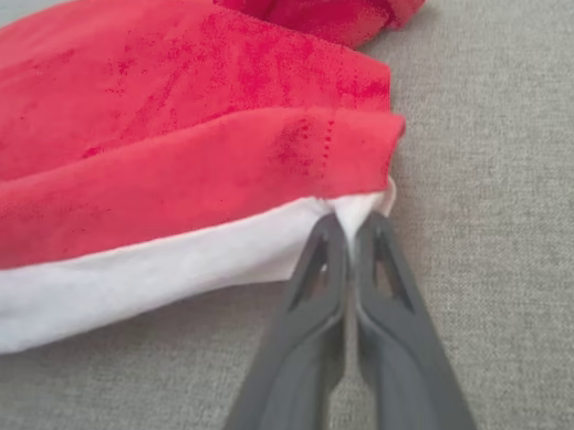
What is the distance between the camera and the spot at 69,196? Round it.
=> I'd estimate 0.14 metres.
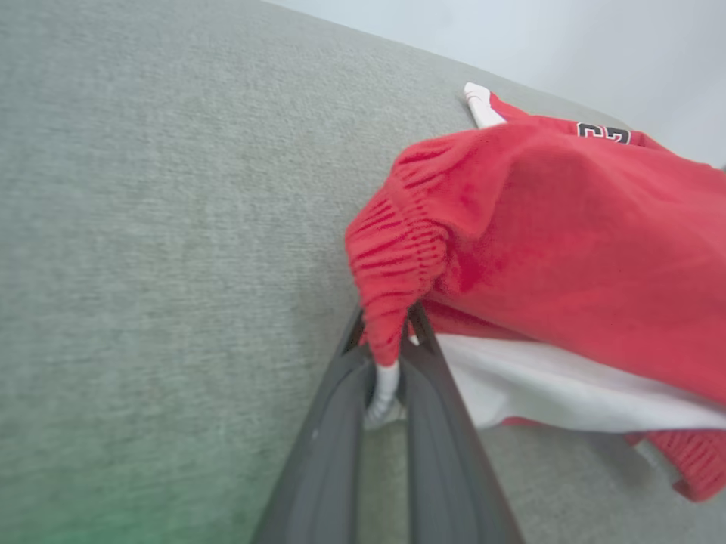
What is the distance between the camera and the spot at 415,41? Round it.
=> I'd estimate 0.51 metres.
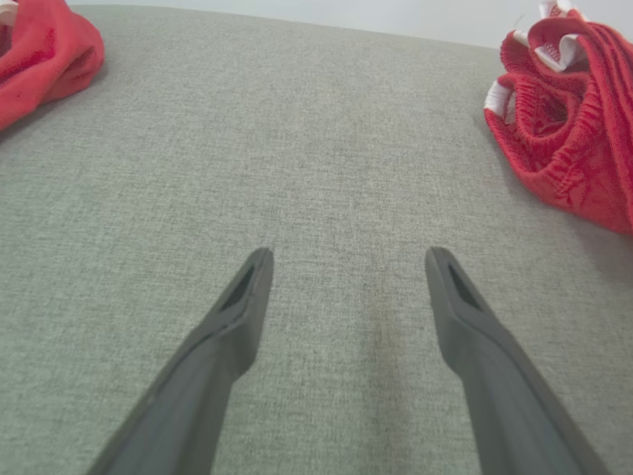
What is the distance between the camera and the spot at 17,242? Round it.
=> I'd estimate 0.17 metres.
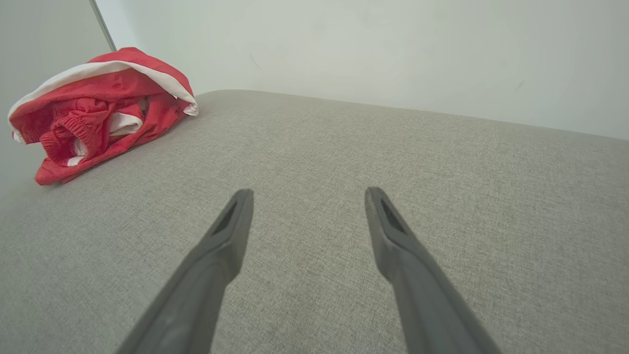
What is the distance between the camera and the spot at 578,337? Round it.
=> I'd estimate 0.13 metres.
